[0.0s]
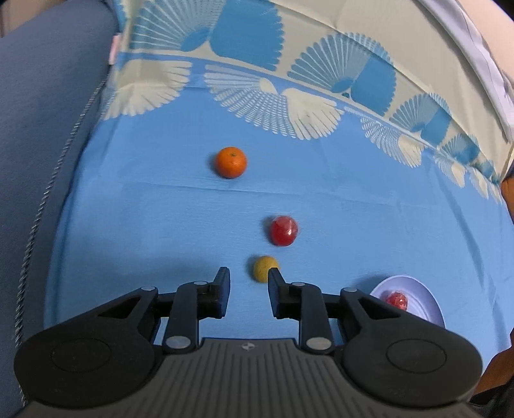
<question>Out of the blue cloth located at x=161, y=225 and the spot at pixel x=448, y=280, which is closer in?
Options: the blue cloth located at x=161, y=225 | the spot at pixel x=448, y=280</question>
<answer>the blue cloth located at x=161, y=225</answer>
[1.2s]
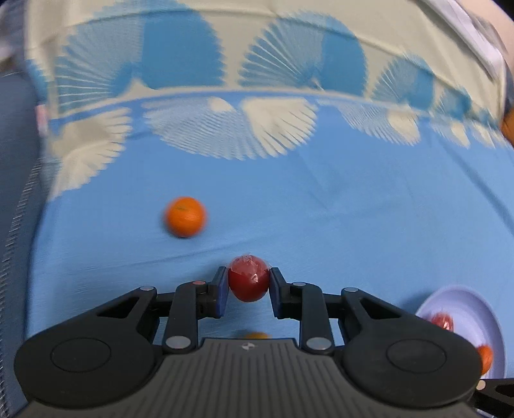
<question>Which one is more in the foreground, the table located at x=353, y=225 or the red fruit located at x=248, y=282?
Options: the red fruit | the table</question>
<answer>the red fruit</answer>
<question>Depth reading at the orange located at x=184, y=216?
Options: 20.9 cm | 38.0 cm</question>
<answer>20.9 cm</answer>
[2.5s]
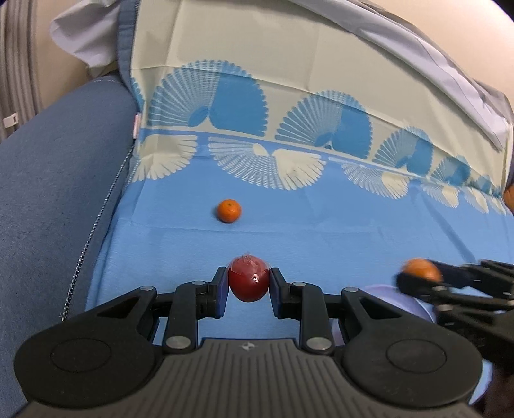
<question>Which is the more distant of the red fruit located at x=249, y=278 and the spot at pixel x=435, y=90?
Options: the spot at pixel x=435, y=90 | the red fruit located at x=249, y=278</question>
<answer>the spot at pixel x=435, y=90</answer>
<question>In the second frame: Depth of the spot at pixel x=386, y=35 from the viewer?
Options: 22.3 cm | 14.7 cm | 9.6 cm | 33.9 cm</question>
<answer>33.9 cm</answer>
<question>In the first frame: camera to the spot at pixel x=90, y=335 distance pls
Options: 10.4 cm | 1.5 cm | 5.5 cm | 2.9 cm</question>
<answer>5.5 cm</answer>
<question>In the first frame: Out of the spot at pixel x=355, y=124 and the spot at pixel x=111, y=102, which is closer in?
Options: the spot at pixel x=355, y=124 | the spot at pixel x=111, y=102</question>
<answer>the spot at pixel x=111, y=102</answer>
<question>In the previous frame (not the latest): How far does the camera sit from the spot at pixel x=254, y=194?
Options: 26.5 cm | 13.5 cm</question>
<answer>26.5 cm</answer>
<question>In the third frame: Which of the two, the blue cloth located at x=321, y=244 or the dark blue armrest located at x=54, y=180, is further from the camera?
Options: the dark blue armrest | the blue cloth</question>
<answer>the blue cloth</answer>
